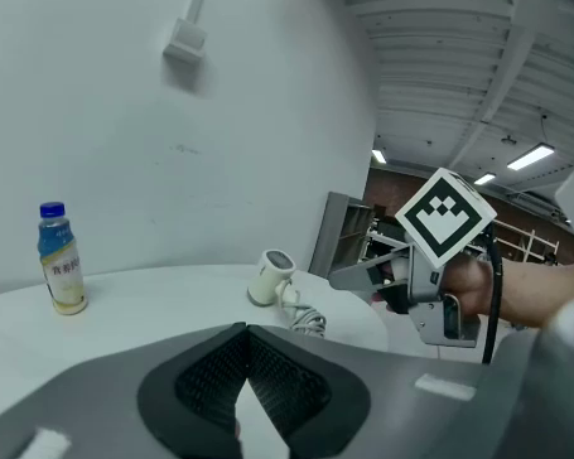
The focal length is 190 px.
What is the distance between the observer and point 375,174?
240.68 inches

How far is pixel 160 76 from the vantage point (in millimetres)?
310

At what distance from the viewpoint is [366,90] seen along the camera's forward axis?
1435 millimetres

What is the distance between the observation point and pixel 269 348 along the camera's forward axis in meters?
0.083

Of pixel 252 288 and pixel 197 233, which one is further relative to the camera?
pixel 197 233

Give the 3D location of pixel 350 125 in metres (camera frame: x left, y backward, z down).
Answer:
(-0.469, -1.278, -0.733)

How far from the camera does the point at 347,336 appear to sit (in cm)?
38.6

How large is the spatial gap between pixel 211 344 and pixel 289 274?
1.025 feet

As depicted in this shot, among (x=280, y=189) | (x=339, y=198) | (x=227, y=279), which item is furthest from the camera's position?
(x=339, y=198)

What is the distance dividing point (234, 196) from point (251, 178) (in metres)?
0.099

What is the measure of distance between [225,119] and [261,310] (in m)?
0.534

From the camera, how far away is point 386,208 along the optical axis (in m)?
6.037

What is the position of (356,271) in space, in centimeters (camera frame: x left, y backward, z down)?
(-8.3, -22.4, 4.9)

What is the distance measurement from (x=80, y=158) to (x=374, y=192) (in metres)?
6.842

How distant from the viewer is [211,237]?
58.2cm

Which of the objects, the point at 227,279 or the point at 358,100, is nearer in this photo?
the point at 227,279

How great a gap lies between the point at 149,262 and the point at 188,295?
0.169 meters

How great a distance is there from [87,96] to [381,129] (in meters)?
4.793

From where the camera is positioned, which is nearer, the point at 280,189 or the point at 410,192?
the point at 280,189

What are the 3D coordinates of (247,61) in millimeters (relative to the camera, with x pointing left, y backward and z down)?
(98, -487, -542)

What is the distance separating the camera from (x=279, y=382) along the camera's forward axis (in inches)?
2.99

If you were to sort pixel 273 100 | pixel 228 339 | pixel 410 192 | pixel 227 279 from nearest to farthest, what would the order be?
pixel 228 339 → pixel 227 279 → pixel 273 100 → pixel 410 192

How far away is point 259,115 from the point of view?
0.598m
